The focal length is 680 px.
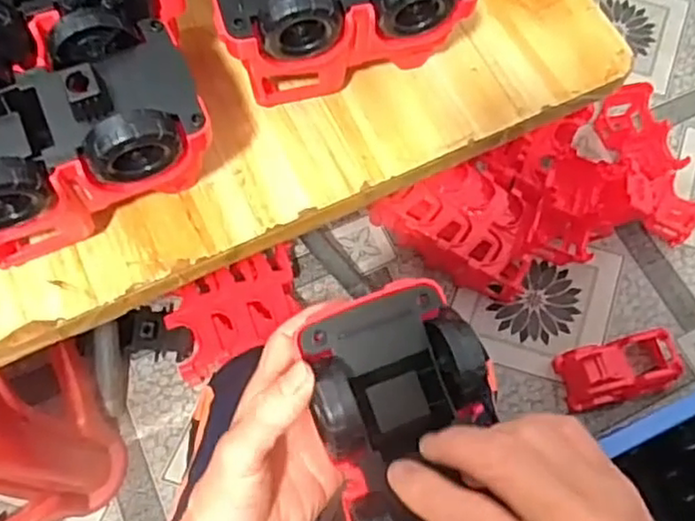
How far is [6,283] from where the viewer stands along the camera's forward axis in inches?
15.88

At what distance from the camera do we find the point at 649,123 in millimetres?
1067

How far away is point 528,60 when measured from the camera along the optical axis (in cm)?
48.7

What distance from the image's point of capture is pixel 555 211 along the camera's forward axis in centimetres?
96.1

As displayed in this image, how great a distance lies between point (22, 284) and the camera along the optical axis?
0.405 m

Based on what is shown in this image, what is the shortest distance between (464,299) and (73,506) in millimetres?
576

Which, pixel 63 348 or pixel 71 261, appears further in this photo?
pixel 63 348

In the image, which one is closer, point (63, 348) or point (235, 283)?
point (63, 348)

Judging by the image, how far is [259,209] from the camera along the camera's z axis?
433 mm

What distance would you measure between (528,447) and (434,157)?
0.229 metres

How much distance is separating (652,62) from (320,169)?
0.954 metres

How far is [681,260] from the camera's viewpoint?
1.025 metres

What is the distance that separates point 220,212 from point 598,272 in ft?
2.428

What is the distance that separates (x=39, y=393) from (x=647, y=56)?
43.74 inches

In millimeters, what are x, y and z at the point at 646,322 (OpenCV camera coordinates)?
(435, 90, 982)

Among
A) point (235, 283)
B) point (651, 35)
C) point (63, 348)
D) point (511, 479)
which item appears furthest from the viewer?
point (651, 35)

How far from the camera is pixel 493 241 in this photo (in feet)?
3.107

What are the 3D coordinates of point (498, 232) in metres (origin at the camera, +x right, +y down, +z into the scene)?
(0.213, -0.040, 0.951)

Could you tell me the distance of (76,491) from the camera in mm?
810

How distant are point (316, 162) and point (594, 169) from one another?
624mm

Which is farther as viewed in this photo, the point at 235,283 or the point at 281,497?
the point at 235,283

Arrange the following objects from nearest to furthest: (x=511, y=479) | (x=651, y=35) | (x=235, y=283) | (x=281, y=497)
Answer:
(x=511, y=479), (x=281, y=497), (x=235, y=283), (x=651, y=35)

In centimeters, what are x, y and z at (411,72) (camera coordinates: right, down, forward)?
(4.5, -13.3, 47.8)
